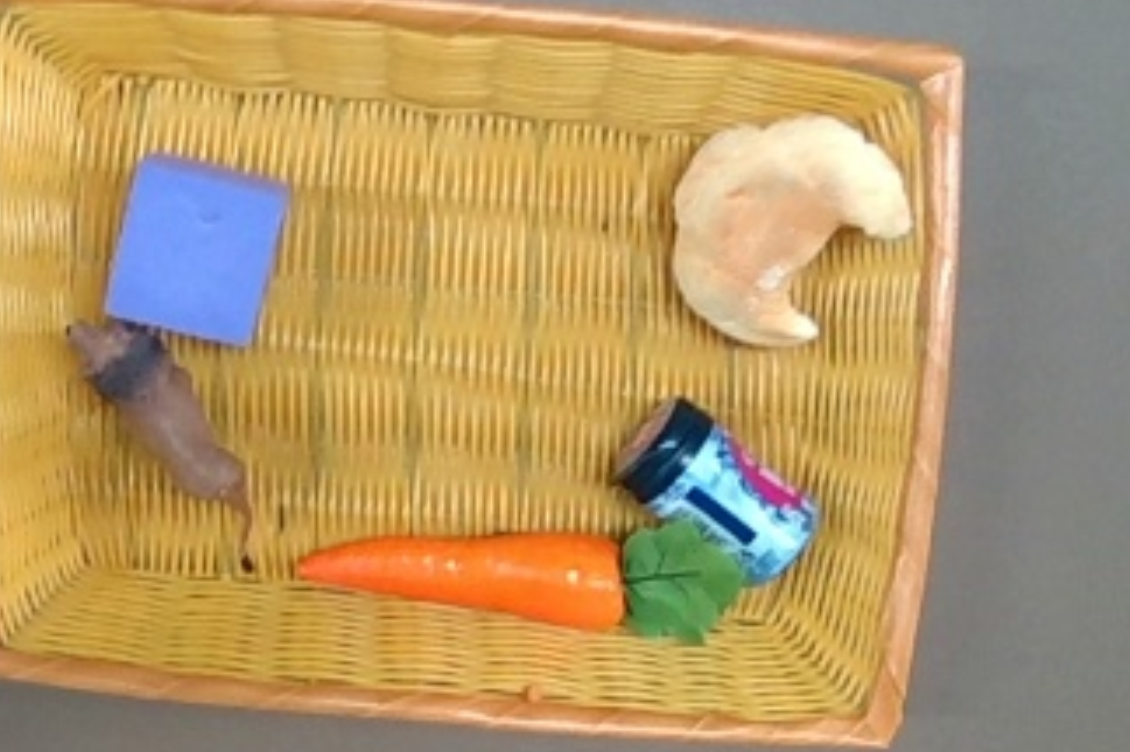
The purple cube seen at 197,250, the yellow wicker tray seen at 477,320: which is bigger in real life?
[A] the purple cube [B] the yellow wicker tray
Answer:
B
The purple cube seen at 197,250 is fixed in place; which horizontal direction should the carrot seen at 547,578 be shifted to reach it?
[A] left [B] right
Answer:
A
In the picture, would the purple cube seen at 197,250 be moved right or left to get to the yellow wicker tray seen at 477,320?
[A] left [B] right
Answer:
B
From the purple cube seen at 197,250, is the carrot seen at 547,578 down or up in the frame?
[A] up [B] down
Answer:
B
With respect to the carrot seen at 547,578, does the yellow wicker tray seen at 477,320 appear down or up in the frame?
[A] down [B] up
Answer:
B
